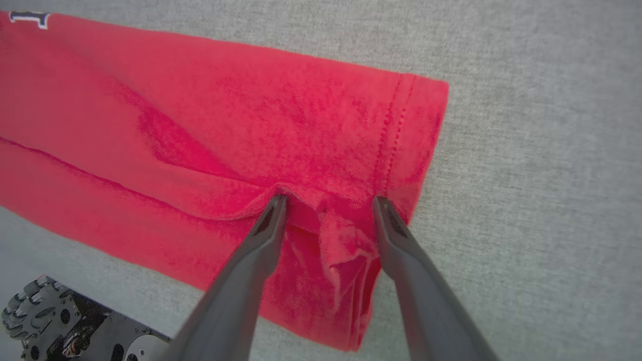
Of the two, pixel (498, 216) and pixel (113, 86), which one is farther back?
pixel (113, 86)
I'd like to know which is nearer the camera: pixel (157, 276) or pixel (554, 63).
pixel (554, 63)
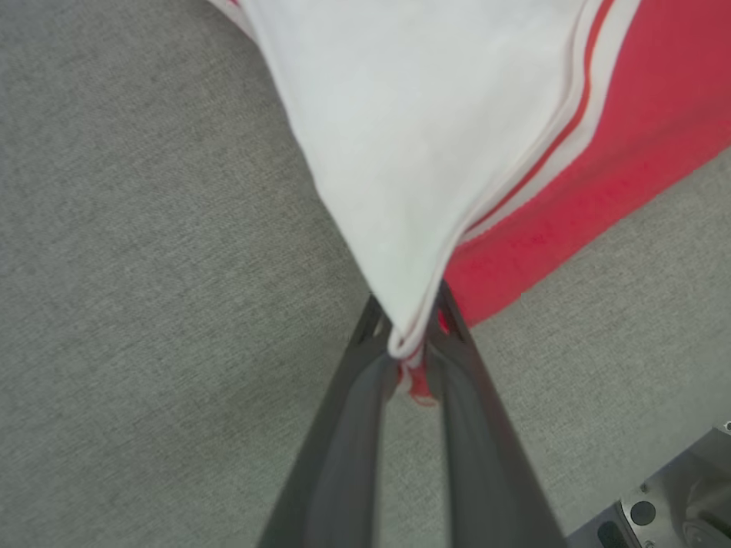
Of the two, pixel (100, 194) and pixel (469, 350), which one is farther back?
pixel (100, 194)
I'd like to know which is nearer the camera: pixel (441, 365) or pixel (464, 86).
pixel (441, 365)
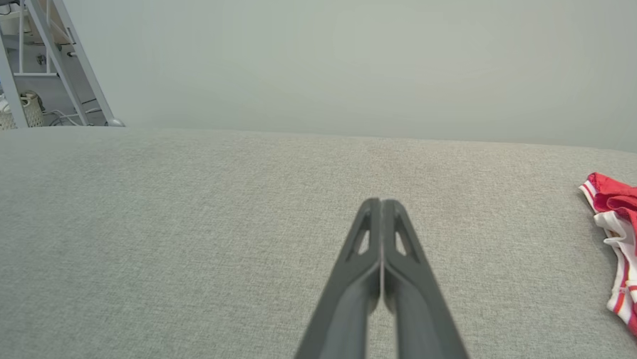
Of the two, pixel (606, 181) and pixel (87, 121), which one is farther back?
pixel (87, 121)
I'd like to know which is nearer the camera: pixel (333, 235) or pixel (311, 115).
pixel (333, 235)
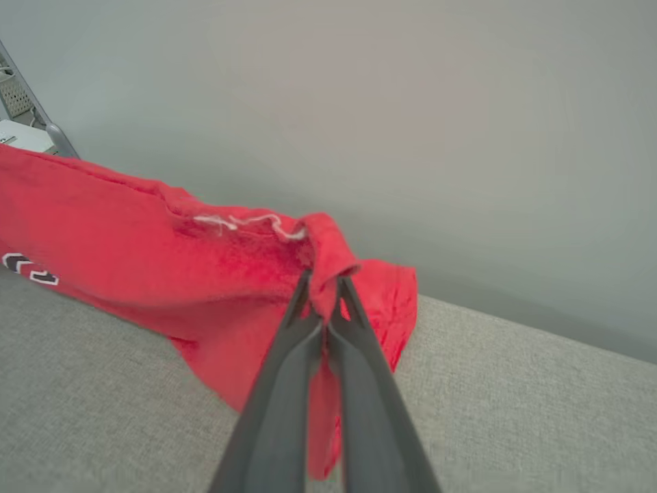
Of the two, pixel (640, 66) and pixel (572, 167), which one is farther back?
pixel (572, 167)
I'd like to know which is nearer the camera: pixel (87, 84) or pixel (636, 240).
pixel (636, 240)
